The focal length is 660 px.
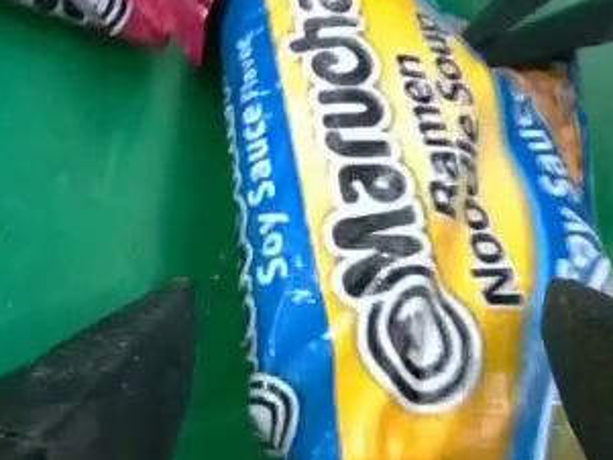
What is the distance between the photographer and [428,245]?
4.30 inches

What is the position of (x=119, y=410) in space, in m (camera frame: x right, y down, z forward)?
(-0.021, 0.020, 0.075)

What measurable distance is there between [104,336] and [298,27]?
7.1cm

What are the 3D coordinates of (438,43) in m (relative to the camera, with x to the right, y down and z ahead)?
(0.028, -0.039, 0.136)

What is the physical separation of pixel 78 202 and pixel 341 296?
0.057 m

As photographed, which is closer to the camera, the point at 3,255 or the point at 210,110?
the point at 3,255

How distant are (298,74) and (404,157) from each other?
0.025 meters

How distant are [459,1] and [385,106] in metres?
0.088

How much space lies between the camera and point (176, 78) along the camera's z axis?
0.467 feet

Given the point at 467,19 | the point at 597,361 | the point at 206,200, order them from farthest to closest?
the point at 467,19
the point at 206,200
the point at 597,361

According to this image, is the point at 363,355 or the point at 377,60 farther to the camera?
the point at 377,60

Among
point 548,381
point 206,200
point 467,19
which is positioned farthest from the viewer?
point 467,19

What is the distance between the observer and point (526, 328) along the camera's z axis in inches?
4.47

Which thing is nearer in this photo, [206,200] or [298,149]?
[298,149]

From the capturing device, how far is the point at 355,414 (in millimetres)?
97

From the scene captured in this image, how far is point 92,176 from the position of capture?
129 millimetres

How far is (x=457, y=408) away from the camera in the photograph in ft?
0.336

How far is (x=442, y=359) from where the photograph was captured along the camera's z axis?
10.4 cm

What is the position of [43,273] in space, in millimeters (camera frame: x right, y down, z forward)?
(-48, 8, 121)

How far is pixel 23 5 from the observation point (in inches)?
4.82

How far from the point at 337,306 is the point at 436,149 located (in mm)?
36

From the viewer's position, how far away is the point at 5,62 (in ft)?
0.413
